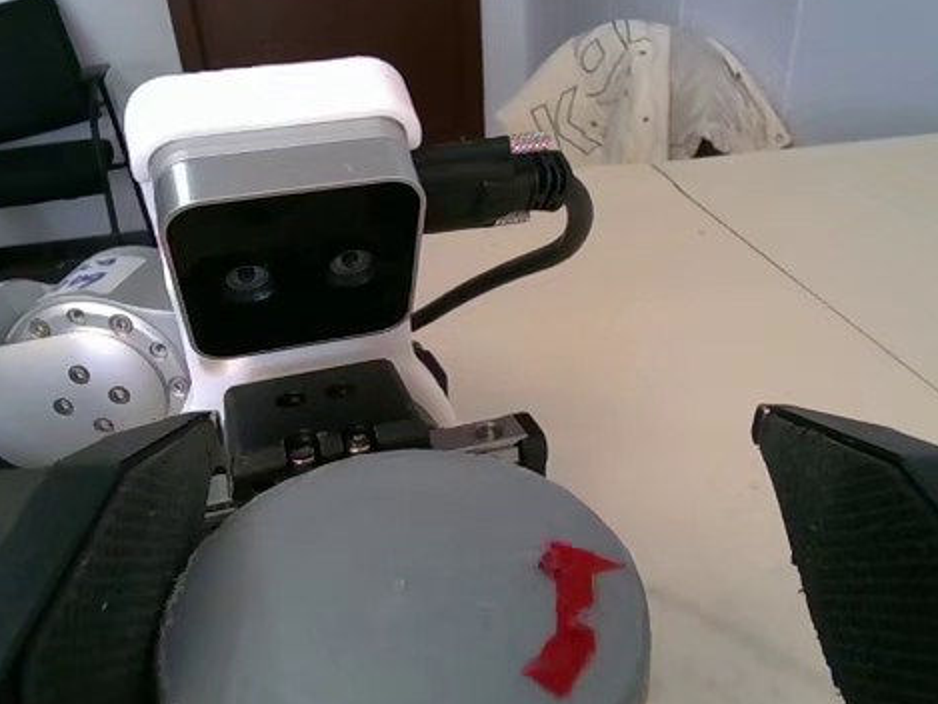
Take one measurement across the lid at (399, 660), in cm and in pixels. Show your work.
Actual span ≈ 4.5 cm
Endpoints: (161, 660), (651, 660)
Span in the image = 651 - 161 = 490 px
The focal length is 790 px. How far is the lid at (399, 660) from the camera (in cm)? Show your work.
Distance = focal length * actual span / span in the image = 790 * 4.5 / 490 = 7.3 cm
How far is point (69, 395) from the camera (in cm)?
22.1
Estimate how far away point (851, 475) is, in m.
0.081
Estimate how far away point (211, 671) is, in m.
0.073
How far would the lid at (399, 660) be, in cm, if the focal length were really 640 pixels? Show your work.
Distance = focal length * actual span / span in the image = 640 * 4.5 / 490 = 5.9 cm
